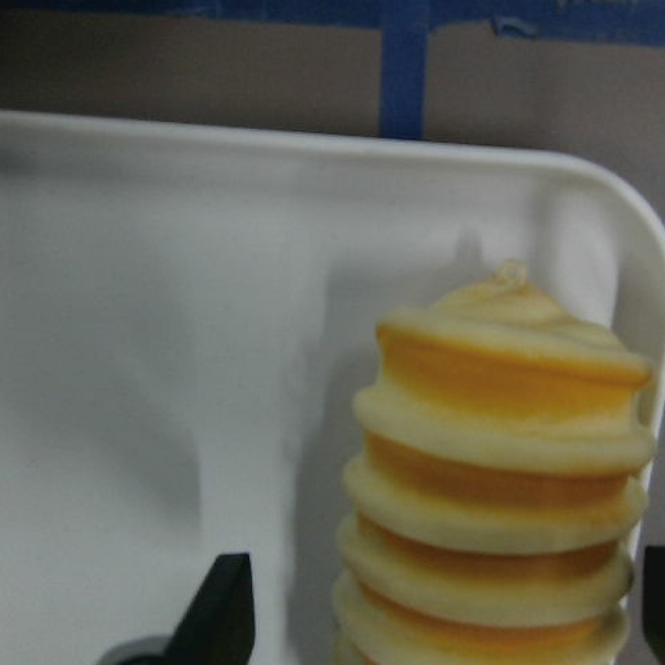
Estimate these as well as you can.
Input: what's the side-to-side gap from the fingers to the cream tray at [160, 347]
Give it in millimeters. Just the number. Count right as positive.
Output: -69
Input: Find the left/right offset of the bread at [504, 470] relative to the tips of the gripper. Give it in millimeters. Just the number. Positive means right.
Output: +8
